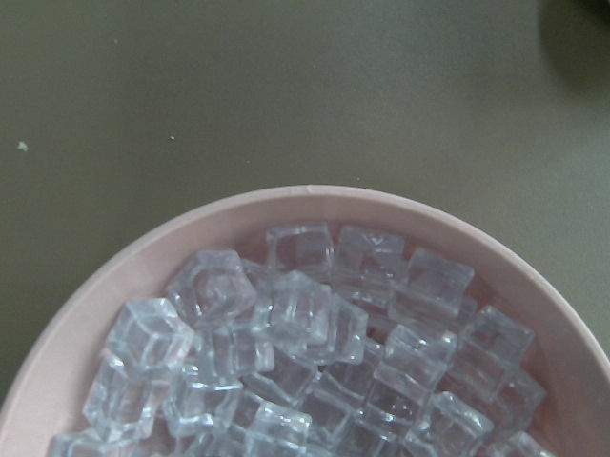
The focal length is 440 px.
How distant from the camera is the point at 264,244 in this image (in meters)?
0.174

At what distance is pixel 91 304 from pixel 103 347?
1.20 inches

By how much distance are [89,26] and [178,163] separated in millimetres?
100

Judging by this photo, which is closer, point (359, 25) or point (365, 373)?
point (365, 373)

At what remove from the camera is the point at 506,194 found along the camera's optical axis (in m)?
0.243

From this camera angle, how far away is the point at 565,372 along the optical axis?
149 millimetres

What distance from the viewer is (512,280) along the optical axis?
0.145m

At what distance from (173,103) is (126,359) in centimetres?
14.9

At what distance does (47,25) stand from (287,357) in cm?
24.0

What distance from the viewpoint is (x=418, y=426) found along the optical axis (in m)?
0.171

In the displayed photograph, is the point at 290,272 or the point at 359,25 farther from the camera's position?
the point at 359,25

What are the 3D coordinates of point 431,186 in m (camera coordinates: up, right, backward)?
(0.023, 0.069, -0.244)

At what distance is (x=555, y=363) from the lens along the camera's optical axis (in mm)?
152

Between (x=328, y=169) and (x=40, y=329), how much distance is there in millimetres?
178

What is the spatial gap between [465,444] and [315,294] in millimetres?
81

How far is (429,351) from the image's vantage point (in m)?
0.164

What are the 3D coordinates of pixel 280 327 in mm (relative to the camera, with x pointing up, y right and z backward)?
(-37, -9, -162)

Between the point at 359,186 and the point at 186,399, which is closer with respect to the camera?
the point at 186,399

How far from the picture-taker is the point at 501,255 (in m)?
0.139

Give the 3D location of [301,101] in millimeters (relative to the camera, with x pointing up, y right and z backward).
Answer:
(72, -3, -251)

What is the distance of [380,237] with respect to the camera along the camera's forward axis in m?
0.167
